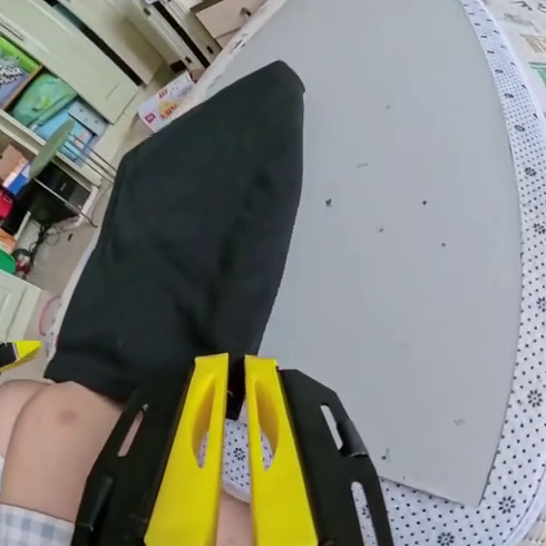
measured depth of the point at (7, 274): 1.72m
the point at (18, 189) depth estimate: 1.83m
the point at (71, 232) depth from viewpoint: 2.14m
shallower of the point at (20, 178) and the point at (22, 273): the point at (20, 178)
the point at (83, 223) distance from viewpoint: 2.11m
